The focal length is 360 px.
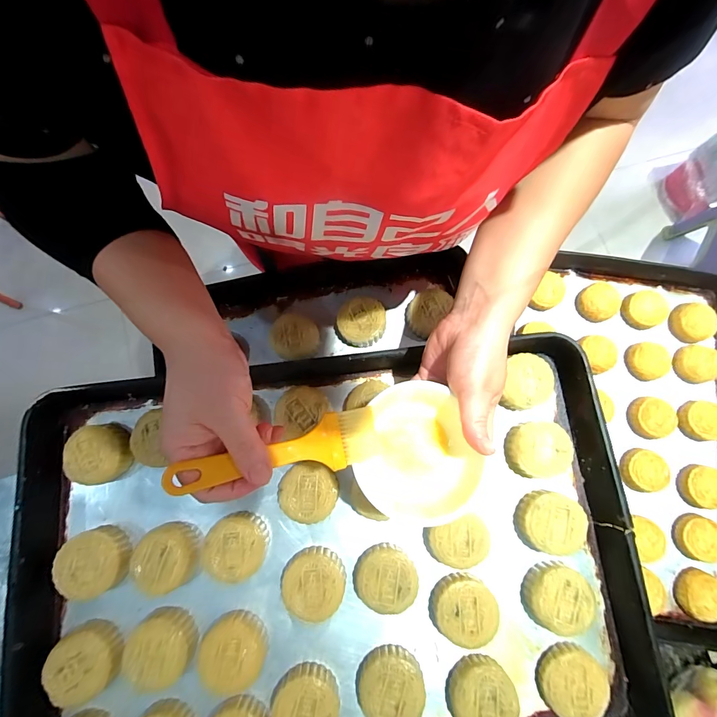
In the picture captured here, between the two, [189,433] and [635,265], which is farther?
[635,265]

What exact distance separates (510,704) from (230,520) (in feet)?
1.04

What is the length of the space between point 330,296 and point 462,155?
0.31m

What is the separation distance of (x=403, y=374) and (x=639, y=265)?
1.904ft

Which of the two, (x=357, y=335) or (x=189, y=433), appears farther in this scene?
(x=357, y=335)

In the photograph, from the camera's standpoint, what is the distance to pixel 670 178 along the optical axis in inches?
51.52

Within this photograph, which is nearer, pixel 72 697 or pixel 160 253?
pixel 160 253

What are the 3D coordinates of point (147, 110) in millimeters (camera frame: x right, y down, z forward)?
(-99, -117, 169)

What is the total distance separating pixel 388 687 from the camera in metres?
0.34

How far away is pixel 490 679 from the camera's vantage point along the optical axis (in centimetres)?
34.3

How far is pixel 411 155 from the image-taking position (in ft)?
0.65

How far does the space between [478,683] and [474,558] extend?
110 mm

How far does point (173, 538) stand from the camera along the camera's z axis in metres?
0.36

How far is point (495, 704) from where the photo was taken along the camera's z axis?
1.108 ft

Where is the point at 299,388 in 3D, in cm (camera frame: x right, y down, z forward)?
(-6.5, 3.3, 39.8)

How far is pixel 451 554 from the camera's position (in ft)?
1.20

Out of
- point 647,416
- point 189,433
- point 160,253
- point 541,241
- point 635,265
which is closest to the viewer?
point 189,433

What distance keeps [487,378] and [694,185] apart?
153.0 cm

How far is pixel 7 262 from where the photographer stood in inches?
51.41

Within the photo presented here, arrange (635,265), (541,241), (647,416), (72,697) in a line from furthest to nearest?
(635,265), (647,416), (72,697), (541,241)

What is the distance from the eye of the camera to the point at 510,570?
0.40 meters

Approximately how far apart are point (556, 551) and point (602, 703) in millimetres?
142

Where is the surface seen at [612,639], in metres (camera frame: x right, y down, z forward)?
(0.263, 0.291, 0.373)
